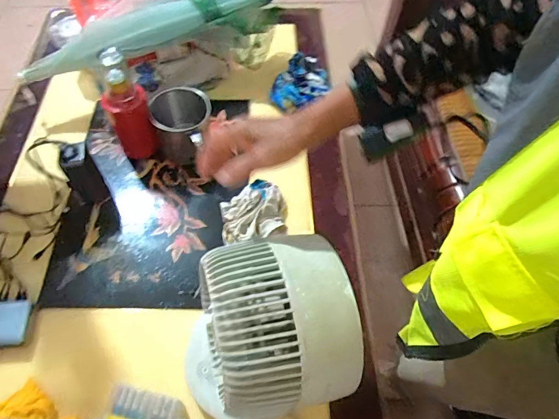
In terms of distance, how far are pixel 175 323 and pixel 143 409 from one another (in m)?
0.143

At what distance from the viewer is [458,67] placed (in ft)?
1.227

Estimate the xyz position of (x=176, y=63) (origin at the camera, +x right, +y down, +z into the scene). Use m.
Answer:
(-0.242, -0.343, 0.899)

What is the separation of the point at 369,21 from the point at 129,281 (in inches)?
73.45

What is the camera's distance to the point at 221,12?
85.8 cm

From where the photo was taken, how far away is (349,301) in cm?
41.0

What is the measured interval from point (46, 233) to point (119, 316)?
0.741 feet

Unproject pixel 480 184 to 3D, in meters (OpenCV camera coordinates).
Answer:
(0.148, -0.018, 0.300)

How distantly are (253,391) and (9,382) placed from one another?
0.455m

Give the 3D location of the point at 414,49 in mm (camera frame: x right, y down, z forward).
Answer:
(124, -148, 371)

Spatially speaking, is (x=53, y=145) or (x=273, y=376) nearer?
(x=273, y=376)

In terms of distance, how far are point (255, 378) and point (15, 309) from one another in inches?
18.52

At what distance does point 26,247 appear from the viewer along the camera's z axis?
0.698 meters

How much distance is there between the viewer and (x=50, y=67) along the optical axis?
0.821 m

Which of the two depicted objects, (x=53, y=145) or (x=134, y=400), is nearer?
(x=134, y=400)

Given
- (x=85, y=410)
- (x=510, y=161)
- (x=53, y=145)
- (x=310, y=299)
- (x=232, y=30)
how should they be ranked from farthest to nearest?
(x=232, y=30) → (x=53, y=145) → (x=85, y=410) → (x=310, y=299) → (x=510, y=161)

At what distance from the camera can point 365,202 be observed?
134.4 cm

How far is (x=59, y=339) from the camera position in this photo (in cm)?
62.9

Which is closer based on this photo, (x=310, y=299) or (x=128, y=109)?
(x=310, y=299)

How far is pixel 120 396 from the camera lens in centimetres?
59.0

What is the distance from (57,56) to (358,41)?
1613 mm

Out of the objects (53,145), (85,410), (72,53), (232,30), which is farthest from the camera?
(232,30)

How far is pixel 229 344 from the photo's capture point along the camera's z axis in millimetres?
443
